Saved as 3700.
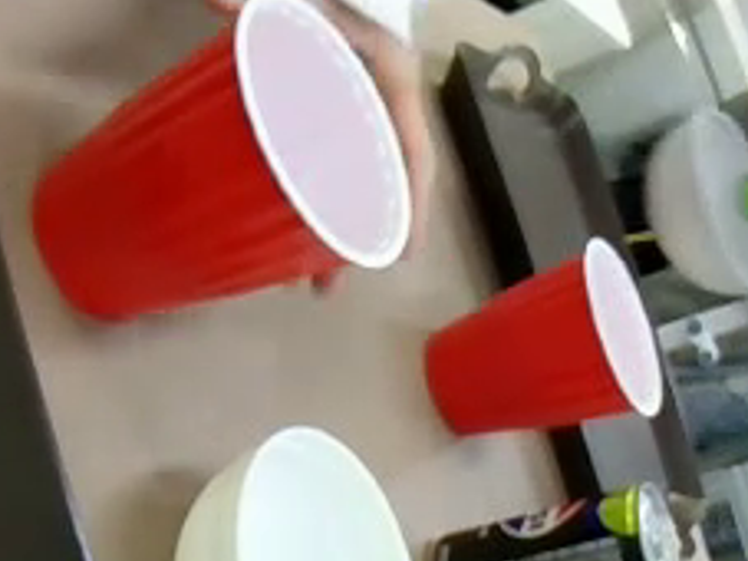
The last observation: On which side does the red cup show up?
left

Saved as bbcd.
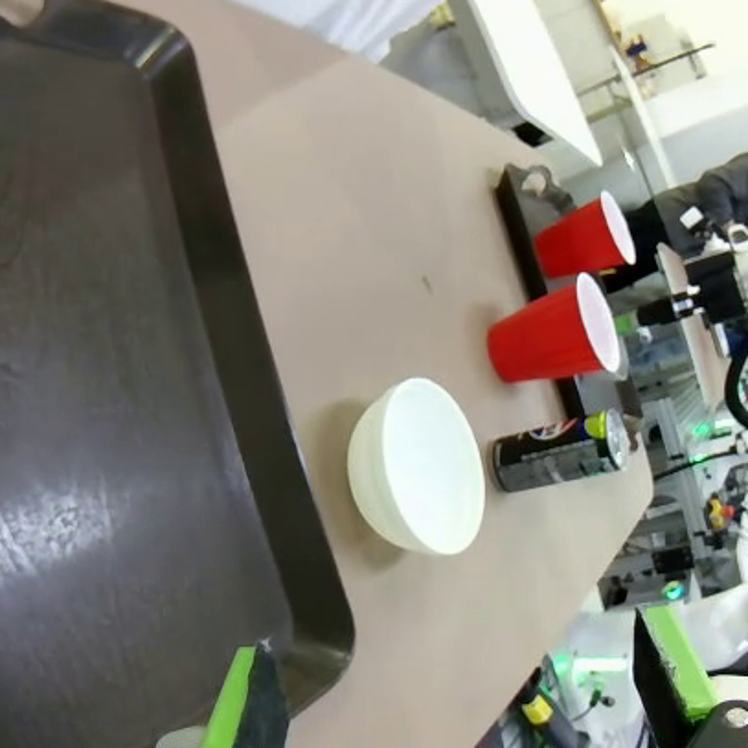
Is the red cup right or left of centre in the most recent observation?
right

